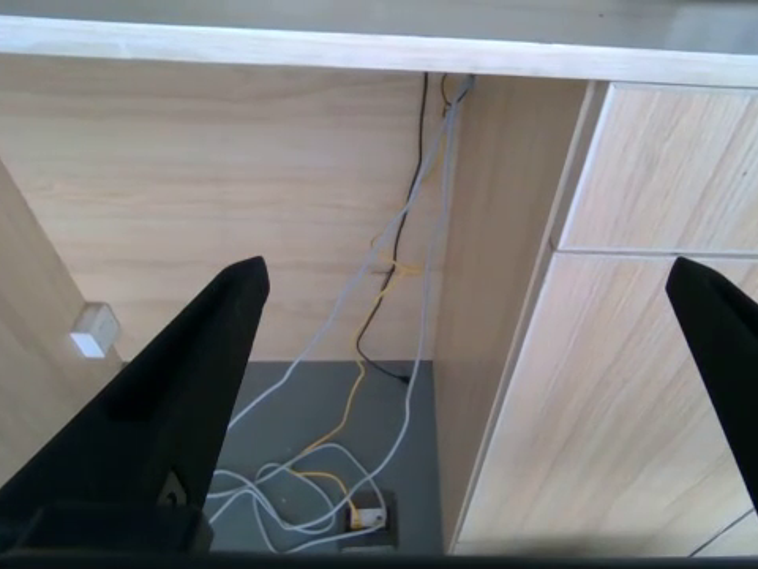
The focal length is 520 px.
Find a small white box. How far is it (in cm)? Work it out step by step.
Pixel: (95, 331)
Endpoints: (82, 355), (109, 307)
Apparent size = √((109 − 82)² + (355 − 307)²) = 55 px
Real size ≈ 11.2 cm
Distance from the camera = focal length × real size / apparent size = 520 × 11.2 / 55 = 105.9 cm
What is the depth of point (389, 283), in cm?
110.8
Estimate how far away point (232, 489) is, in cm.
110.2
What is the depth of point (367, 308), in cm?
116.9
